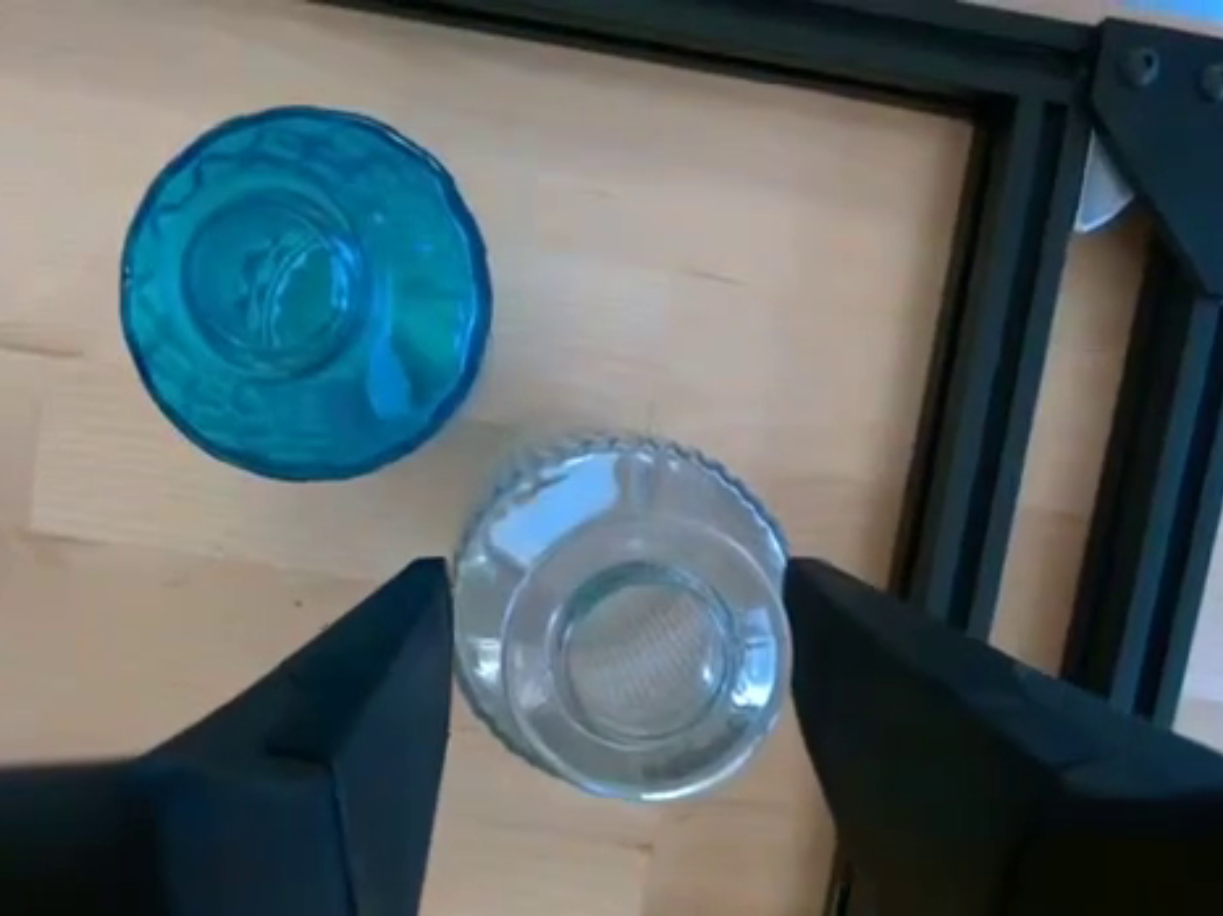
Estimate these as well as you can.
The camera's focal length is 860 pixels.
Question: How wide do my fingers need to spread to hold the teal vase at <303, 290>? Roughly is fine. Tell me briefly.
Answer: About 61mm.

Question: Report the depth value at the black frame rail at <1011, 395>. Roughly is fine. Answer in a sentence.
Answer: The camera is 220mm from the black frame rail at <1011, 395>.

